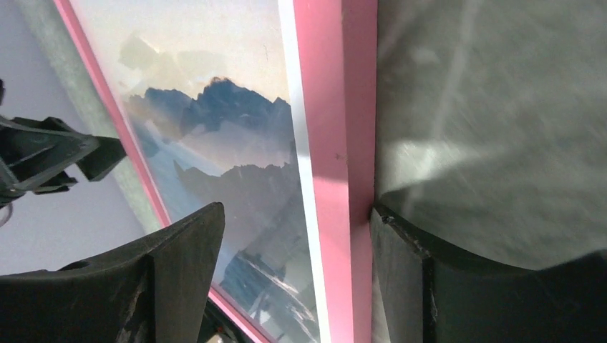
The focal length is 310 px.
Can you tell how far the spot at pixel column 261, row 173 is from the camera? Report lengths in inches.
8.0 in
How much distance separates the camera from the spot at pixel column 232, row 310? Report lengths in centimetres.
41.7 cm
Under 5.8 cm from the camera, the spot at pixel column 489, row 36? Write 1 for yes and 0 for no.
0
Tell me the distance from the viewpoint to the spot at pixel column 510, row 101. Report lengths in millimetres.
91 mm
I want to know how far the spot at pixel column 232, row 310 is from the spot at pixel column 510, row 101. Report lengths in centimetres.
42.0 cm
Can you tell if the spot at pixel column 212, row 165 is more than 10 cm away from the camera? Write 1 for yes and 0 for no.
1
